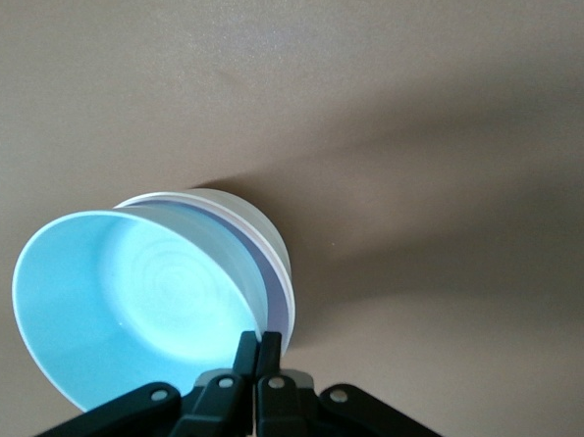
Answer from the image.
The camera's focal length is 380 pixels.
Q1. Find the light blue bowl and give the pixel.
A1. (139, 294)

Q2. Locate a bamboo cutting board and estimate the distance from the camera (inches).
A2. not in frame

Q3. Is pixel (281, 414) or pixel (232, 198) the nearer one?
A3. pixel (281, 414)

